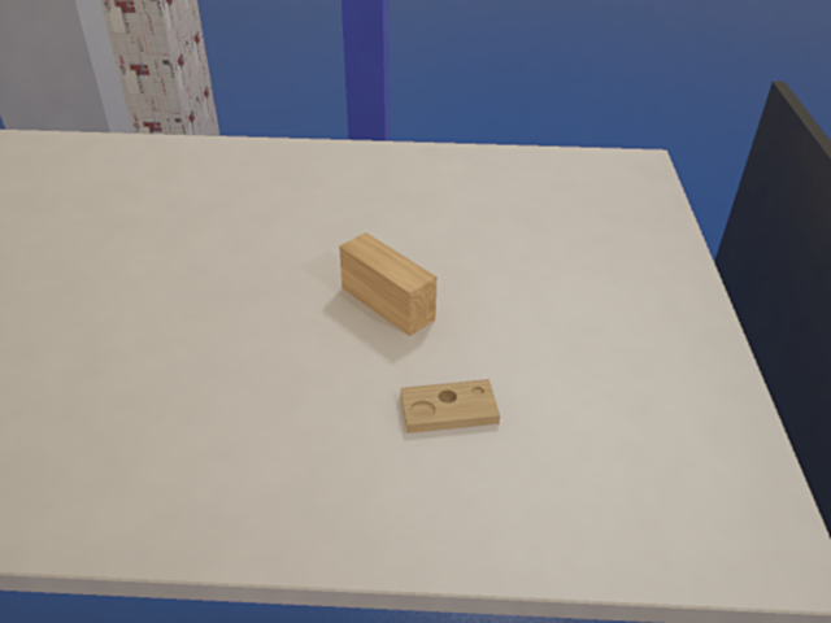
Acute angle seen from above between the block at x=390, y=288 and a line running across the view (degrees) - 46°
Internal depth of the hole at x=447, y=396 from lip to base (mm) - 12 mm
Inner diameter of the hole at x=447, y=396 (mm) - 21 mm
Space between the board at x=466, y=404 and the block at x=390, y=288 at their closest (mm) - 98 mm
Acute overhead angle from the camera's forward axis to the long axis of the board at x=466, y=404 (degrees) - 81°
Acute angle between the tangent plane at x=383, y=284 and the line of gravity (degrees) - 1°
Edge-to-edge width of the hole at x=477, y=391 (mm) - 14 mm
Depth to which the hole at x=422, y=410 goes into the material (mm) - 4 mm
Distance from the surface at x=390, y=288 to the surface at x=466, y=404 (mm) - 179 mm
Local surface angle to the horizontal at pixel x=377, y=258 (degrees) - 0°
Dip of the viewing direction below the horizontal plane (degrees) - 40°
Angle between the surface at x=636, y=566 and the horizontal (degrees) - 0°
